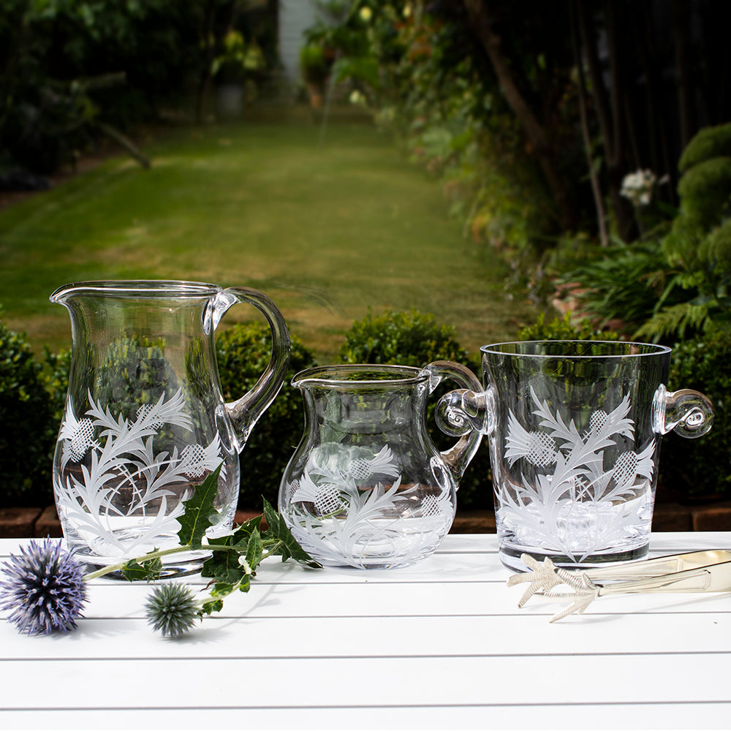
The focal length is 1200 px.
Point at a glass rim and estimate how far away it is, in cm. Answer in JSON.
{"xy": [585, 343], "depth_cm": 96.0}
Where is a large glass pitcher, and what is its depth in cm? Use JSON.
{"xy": [151, 412], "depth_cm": 91.4}
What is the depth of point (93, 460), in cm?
90.7
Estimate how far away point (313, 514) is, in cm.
92.1
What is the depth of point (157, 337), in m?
0.927
